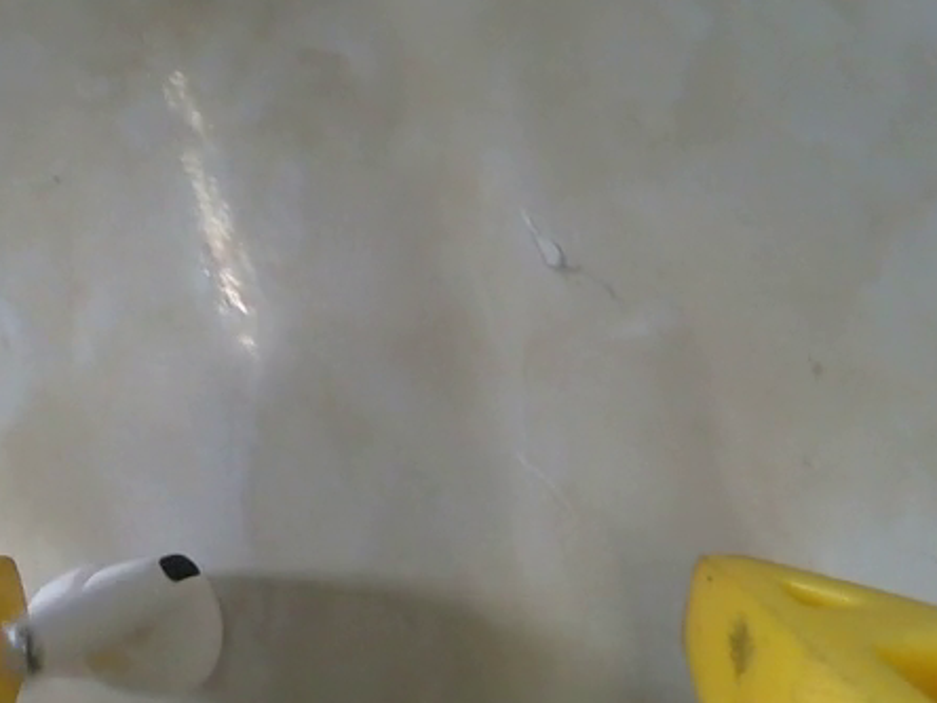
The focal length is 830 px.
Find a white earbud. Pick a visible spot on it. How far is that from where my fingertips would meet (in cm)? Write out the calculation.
Where the fingertips would meet: at (358, 599), depth ≈ 9.3 cm
White earbud: at (110, 625), depth ≈ 9.8 cm
Forward = object depth - fingertip depth = 9.8 - 9.3 = 0.5 cm
Right of the fingertips ≈ -2.9 cm
Down from the fingertips ≈ 0.5 cm
Total distance = sqrt(forward^2 + right^2 + down^2) = sqrt(0.5^2 + (-2.9)^2 + 0.5^2) = 3.0 cm
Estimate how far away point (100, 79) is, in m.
0.117
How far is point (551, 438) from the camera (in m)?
0.114
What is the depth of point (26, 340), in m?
0.109
